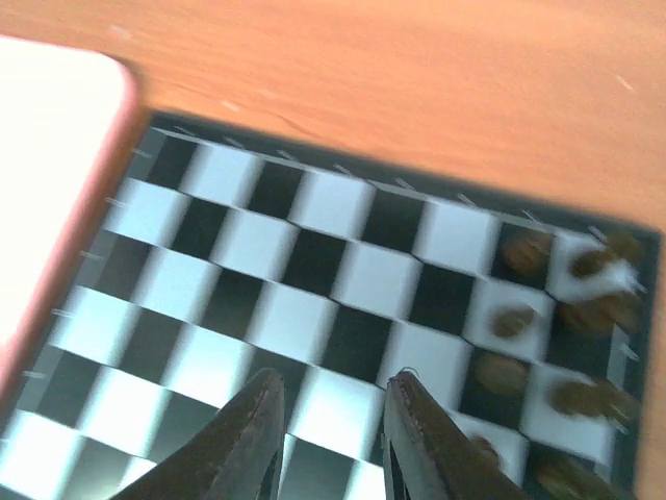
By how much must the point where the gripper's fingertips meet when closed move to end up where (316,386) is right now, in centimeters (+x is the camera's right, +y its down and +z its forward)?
(-0.9, 2.9, 9.1)

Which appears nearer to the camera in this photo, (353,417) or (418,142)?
(353,417)

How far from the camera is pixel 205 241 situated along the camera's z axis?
0.696 feet

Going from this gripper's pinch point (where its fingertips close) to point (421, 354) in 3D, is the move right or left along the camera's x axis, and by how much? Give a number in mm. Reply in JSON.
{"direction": "right", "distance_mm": 39}

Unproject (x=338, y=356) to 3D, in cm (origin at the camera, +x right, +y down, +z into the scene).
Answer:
(0.2, 5.0, 18.9)

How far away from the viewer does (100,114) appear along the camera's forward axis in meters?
0.25

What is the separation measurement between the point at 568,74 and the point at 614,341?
15.6 cm

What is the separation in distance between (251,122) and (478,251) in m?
0.15

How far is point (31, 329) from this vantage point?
211 millimetres

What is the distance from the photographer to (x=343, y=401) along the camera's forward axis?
184 millimetres

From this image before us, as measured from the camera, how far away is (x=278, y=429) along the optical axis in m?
0.09

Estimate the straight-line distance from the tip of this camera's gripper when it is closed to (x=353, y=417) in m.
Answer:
0.10

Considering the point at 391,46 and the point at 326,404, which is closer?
the point at 326,404

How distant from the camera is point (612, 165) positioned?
22.0 cm

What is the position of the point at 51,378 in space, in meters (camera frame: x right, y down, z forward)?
(-0.139, 0.064, 0.199)

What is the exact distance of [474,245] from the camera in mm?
199

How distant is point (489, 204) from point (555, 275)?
45 millimetres

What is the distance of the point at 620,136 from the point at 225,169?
220 millimetres

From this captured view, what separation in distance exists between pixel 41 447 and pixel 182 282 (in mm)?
99

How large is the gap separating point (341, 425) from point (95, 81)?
10.16 inches

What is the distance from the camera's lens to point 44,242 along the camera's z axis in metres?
0.23

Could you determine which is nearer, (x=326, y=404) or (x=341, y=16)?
(x=326, y=404)

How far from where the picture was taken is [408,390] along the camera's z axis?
3.04 inches

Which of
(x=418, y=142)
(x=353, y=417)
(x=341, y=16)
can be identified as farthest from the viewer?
(x=341, y=16)

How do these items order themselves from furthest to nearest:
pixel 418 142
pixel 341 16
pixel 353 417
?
pixel 341 16 → pixel 418 142 → pixel 353 417

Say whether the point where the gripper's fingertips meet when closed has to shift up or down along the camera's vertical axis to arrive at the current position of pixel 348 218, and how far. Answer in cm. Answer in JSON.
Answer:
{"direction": "up", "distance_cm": 5.0}

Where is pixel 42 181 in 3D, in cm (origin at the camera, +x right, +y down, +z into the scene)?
(-17.6, -4.1, 24.4)
